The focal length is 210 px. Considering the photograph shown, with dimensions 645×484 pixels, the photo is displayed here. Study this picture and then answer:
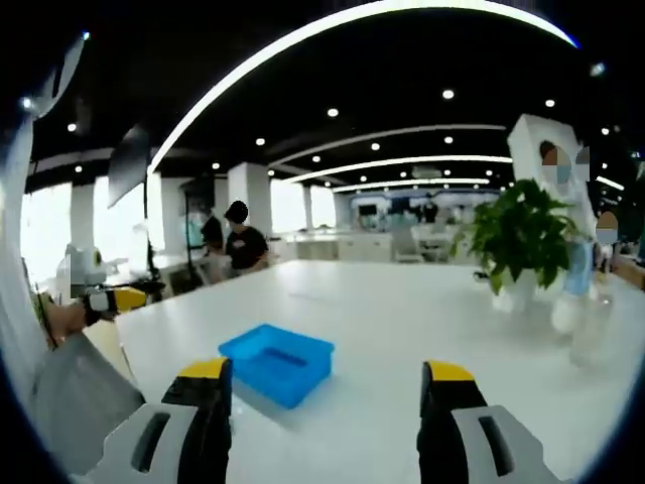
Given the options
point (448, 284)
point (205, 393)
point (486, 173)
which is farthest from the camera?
point (486, 173)

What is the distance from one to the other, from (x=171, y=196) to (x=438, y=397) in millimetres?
4775

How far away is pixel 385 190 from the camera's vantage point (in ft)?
15.668

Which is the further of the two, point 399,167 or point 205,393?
point 399,167

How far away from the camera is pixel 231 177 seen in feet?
13.350

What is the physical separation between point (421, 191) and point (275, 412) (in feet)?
17.437

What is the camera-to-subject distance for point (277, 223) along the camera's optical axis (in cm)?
485.8

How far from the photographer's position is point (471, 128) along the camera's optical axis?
2.421 meters

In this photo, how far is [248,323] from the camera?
1.639ft

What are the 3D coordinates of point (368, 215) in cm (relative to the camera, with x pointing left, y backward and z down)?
(-104.8, -501.8, -107.6)

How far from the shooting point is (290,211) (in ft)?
16.804

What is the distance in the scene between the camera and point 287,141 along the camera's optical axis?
3461 mm

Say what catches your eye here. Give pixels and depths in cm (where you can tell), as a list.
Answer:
- container (277, 364): 33.6 cm
- clear bottle (574, 292)

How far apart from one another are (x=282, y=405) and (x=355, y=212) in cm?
520.7

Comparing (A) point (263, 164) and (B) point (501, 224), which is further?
(A) point (263, 164)

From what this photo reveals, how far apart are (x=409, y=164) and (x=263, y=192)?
11.246ft

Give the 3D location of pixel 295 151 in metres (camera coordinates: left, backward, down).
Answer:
(0.590, -3.889, -2.179)

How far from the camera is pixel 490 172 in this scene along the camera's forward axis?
145.49 inches
